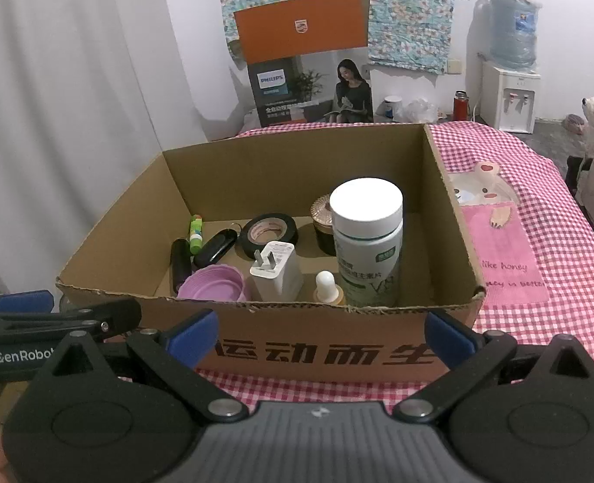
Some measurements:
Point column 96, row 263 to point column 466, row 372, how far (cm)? Estimated: 30.8 centimeters.
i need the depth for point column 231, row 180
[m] Maybe 0.381 meters.
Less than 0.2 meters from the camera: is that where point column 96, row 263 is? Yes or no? No
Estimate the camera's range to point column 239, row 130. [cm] Estimated at 179.3 centimeters.
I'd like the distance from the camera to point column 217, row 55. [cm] It's 152.8 centimeters away.
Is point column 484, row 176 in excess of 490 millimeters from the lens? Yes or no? No
